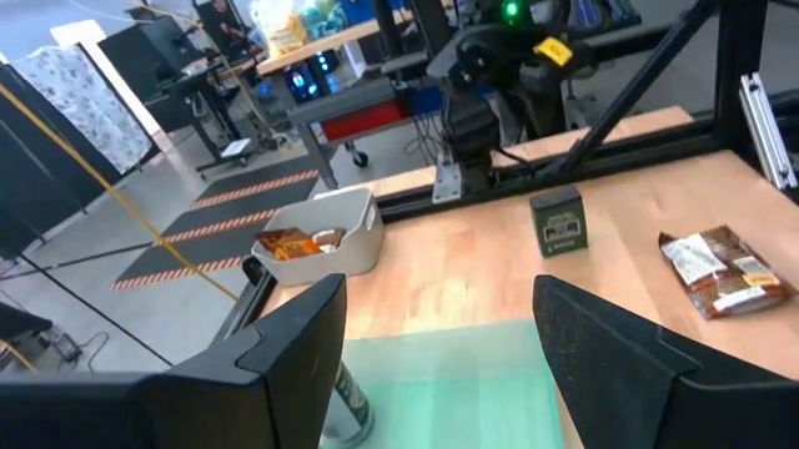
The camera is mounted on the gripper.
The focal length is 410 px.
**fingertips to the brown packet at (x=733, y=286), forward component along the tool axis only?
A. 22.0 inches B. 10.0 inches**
B.

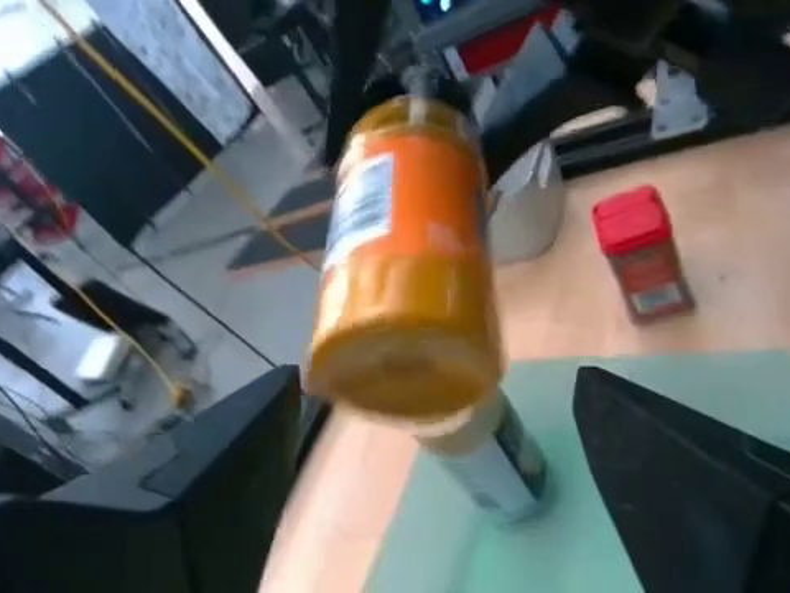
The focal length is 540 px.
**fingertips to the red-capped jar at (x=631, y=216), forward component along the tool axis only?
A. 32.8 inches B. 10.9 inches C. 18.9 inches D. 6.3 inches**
B.

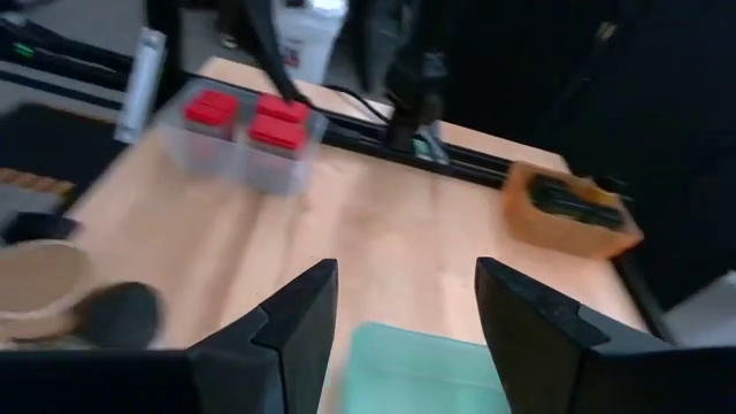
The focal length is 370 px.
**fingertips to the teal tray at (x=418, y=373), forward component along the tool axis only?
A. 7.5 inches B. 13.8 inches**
A.

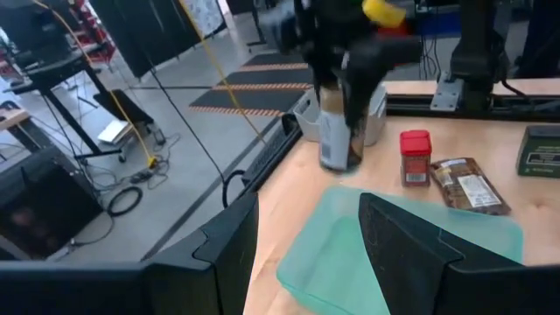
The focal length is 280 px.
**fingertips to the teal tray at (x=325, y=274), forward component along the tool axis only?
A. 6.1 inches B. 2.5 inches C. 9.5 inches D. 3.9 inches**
C.

